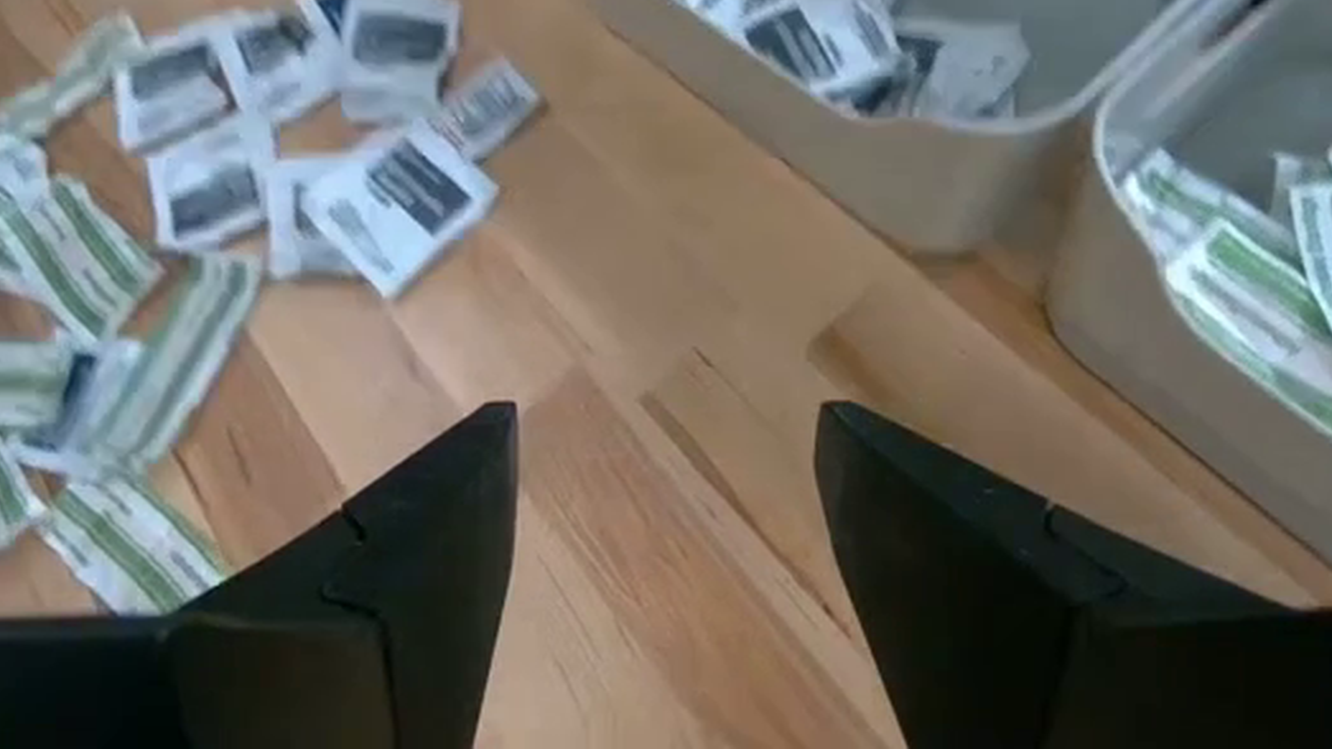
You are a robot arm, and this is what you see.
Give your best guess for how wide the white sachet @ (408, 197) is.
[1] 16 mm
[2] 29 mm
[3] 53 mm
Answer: [3] 53 mm
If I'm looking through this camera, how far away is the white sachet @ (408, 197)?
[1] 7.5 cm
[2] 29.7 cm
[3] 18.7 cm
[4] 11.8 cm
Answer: [2] 29.7 cm
